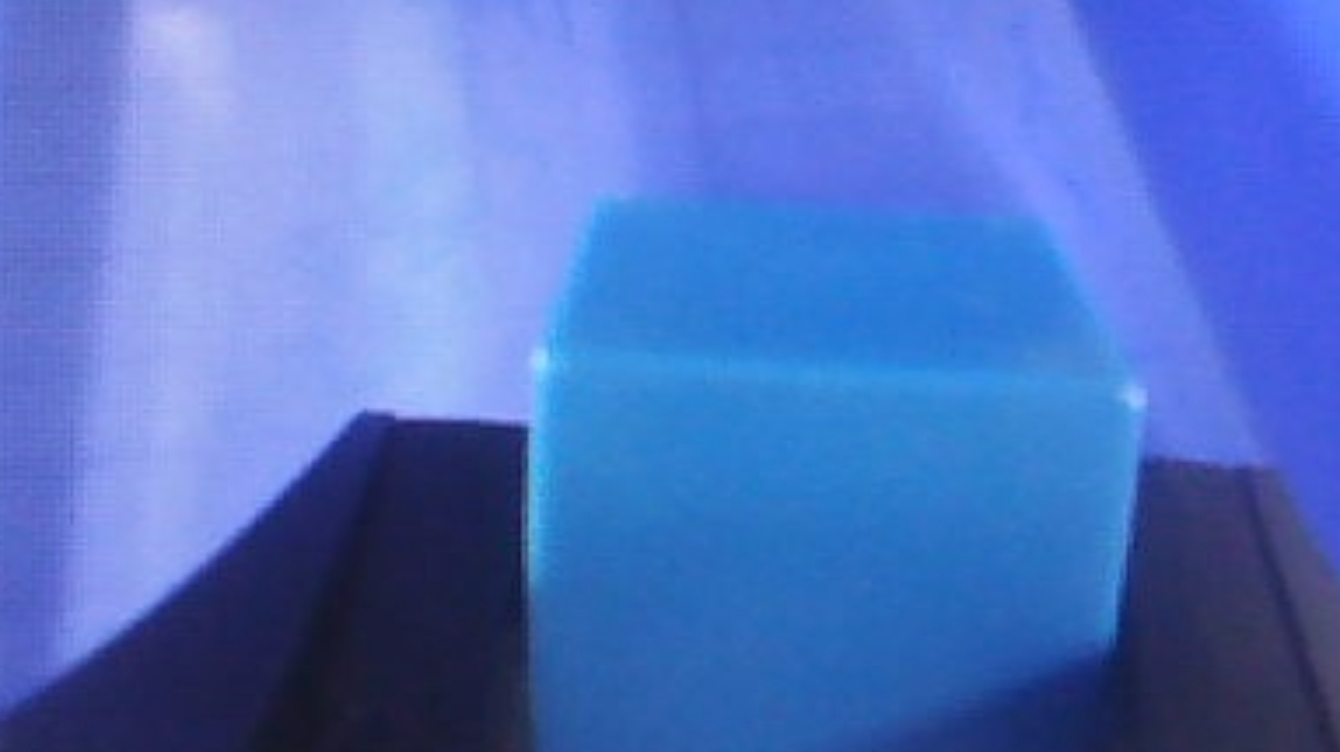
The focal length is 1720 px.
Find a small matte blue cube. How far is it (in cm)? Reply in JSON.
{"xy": [834, 456], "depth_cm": 9.3}
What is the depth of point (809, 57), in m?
0.51
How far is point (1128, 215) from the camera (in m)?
0.47
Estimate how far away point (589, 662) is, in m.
0.10
